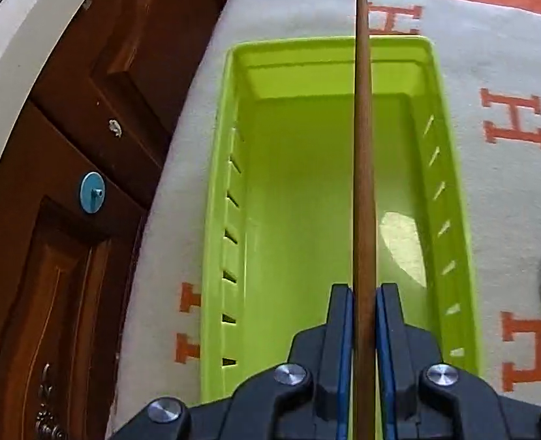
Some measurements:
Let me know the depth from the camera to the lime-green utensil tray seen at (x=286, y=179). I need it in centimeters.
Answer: 23.2 cm
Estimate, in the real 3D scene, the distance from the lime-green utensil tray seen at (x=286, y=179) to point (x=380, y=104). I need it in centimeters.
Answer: 7.7 cm
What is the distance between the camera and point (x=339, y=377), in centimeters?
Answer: 7.9 cm
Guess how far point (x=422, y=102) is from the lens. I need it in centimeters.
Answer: 21.4 cm
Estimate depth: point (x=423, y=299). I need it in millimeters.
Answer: 195 mm
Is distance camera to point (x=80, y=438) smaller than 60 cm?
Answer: Yep
